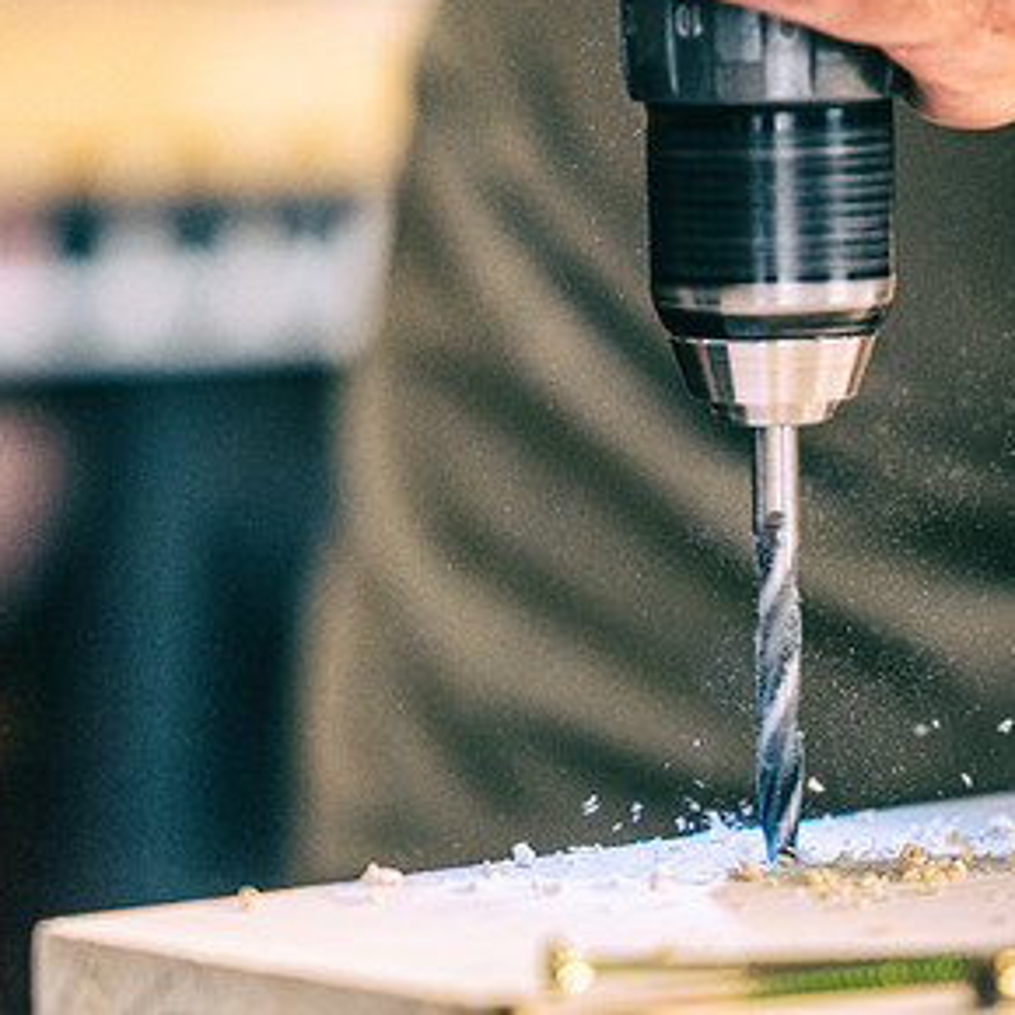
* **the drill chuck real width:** 43 mm
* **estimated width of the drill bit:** 8 mm
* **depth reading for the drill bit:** 664 mm
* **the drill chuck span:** 75 mm
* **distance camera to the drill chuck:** 624 mm
